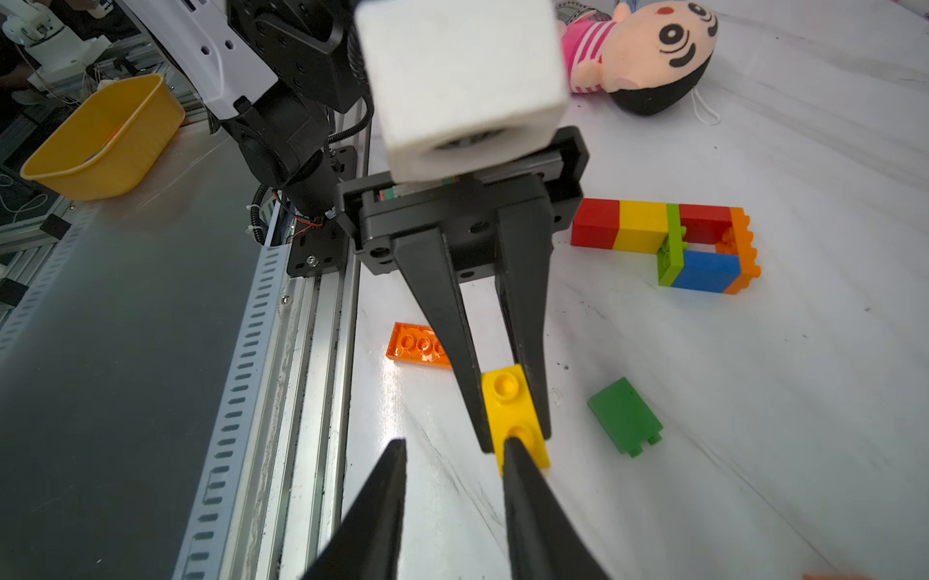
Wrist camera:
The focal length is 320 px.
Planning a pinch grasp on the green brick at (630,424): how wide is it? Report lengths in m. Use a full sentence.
A gripper closing on the green brick at (630,424) needs an opening of about 0.034 metres.
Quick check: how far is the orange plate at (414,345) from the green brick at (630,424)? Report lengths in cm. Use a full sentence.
The orange plate at (414,345) and the green brick at (630,424) are 17.8 centimetres apart.
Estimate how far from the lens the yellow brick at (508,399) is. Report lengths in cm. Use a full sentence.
Along the camera's viewing axis, the yellow brick at (508,399) is 10.3 centimetres out.
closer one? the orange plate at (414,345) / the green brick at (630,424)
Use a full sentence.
Depth-wise, of the orange plate at (414,345) and the green brick at (630,424), the nearer is the green brick.
